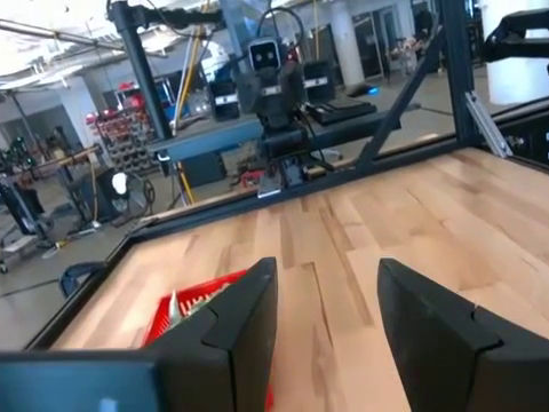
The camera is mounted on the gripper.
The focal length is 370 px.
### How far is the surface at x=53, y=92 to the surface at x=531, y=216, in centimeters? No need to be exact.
459 centimeters

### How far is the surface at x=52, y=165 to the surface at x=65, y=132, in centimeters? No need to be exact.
42 centimeters

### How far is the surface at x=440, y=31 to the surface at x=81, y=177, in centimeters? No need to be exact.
374 centimeters

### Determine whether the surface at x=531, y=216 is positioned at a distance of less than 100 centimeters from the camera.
Yes

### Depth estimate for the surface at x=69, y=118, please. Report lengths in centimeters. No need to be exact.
406 centimeters

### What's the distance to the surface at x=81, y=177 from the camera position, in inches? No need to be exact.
146 inches

